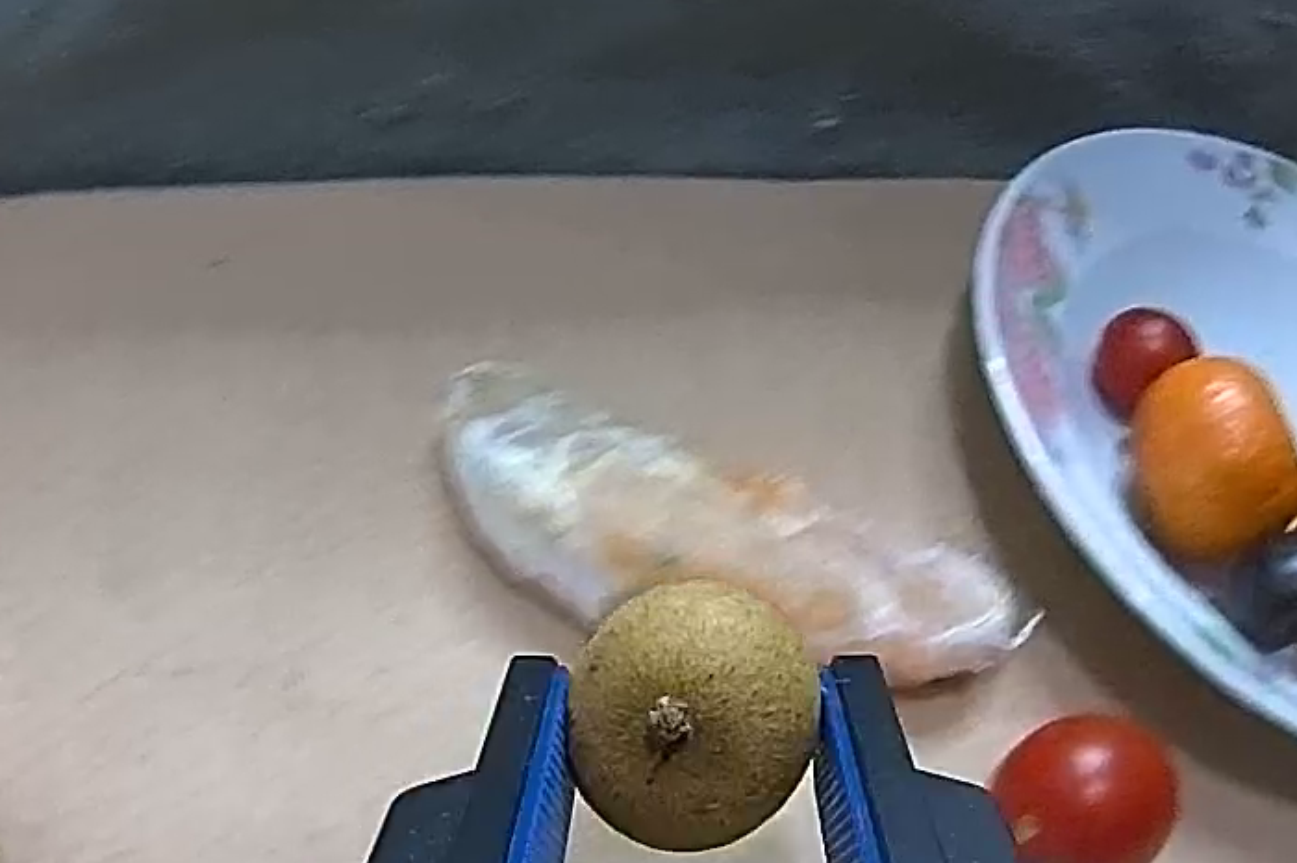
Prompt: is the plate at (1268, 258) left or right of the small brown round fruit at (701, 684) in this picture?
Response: Right

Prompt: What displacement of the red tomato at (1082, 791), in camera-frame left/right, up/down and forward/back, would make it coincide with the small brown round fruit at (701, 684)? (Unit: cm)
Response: Left 5.7 cm; up 3.2 cm; back 5.1 cm

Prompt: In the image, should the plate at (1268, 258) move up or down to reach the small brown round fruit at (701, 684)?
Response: Down

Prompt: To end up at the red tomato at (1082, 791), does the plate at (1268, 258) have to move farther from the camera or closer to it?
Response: Closer

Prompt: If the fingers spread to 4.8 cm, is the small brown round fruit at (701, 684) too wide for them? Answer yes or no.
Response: No

